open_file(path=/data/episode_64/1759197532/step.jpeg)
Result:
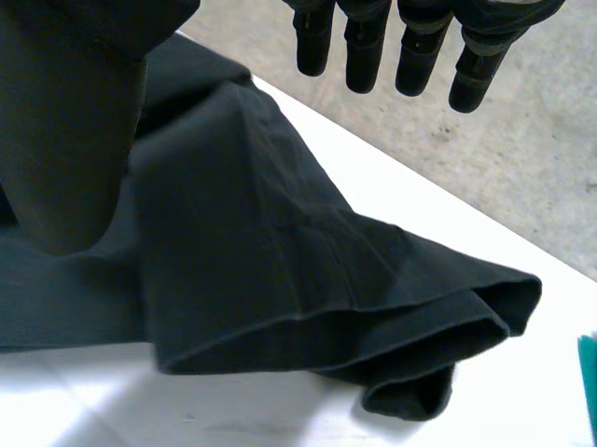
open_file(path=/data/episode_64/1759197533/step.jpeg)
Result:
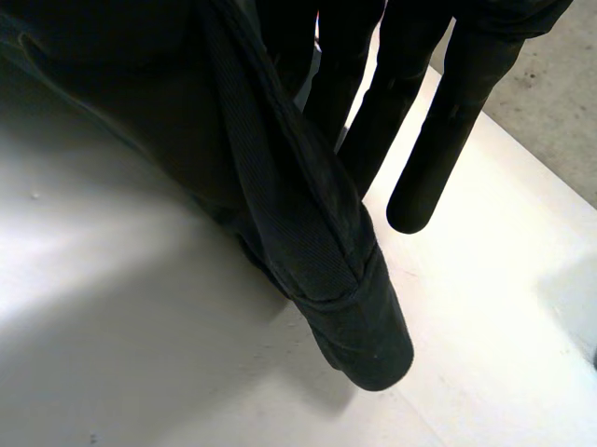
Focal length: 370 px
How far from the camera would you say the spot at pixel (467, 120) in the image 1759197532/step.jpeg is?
Roughly 53 centimetres.
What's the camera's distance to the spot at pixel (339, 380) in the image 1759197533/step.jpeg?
I'd estimate 24 centimetres.
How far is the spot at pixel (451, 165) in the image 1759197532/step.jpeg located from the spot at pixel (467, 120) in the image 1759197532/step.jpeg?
Straight line: 7 centimetres.
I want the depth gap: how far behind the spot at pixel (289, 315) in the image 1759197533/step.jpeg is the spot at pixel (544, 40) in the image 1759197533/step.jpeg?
The spot at pixel (544, 40) in the image 1759197533/step.jpeg is 27 centimetres farther back.
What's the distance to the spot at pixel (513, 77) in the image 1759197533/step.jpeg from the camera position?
55 centimetres, roughly.
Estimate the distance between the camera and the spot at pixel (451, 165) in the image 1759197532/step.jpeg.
Close to 56 centimetres.
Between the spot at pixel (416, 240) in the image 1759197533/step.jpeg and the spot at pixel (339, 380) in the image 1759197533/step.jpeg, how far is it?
About 15 centimetres.
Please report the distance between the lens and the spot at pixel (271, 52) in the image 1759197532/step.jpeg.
64 centimetres from the camera.
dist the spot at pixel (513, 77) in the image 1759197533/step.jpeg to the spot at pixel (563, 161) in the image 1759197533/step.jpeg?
~15 centimetres
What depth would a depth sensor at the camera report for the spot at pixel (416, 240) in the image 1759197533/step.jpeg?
About 33 centimetres.
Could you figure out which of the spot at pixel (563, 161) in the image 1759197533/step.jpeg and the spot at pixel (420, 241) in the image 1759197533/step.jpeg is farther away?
Probably the spot at pixel (563, 161) in the image 1759197533/step.jpeg.
